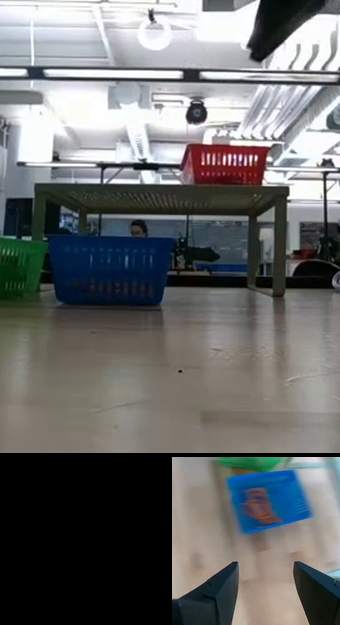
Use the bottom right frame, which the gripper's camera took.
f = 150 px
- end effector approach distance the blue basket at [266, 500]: 273 millimetres
